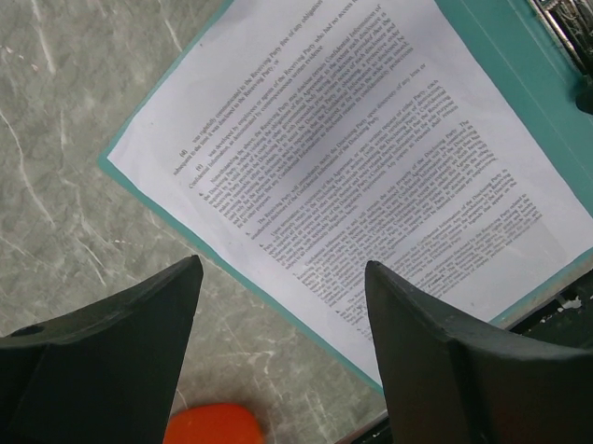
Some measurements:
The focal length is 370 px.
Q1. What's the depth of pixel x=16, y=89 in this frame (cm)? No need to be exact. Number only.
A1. 23

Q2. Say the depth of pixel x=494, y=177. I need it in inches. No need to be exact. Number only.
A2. 10

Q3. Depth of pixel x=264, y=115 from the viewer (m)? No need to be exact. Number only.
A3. 0.24

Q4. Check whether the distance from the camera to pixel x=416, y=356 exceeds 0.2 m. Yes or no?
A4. No.

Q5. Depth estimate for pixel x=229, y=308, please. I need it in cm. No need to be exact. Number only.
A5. 29

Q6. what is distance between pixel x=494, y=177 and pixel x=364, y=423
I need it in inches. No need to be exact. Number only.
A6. 10

